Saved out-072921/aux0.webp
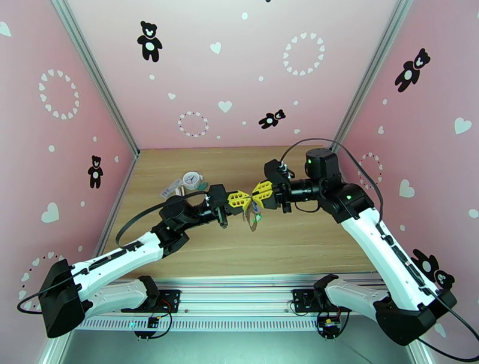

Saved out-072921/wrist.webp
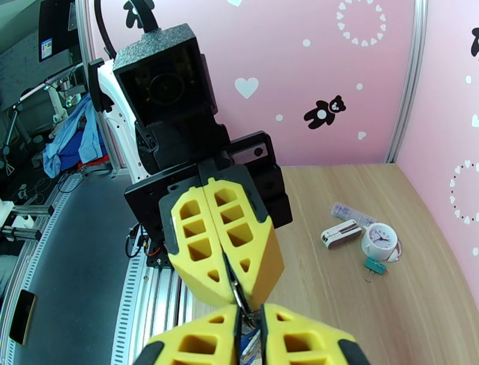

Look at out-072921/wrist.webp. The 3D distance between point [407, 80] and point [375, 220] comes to 52.3 cm.
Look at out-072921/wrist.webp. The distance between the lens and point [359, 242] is 56.9 cm.
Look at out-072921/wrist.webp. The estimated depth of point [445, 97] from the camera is 52.9 cm.
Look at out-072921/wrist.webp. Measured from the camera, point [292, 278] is 50.7 cm away.
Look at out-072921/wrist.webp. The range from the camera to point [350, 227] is 57.5 cm.
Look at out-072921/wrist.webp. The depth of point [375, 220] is 60.0 cm.
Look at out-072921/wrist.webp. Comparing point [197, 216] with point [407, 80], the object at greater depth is point [407, 80].
